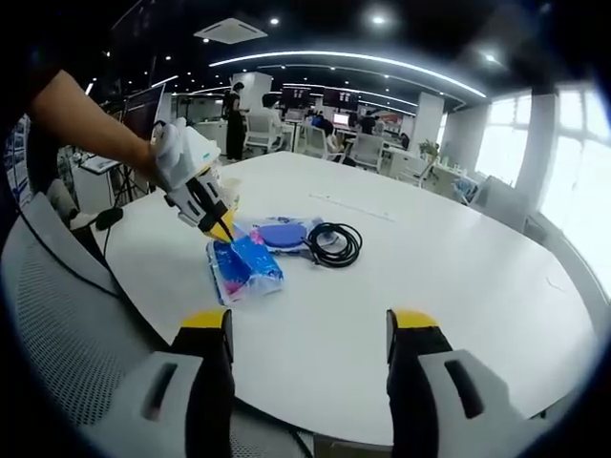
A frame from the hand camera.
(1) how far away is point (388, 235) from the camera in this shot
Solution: Approximately 50cm.
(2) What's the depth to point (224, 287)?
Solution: Estimated at 28cm.
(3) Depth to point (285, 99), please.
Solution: It's about 325cm away.
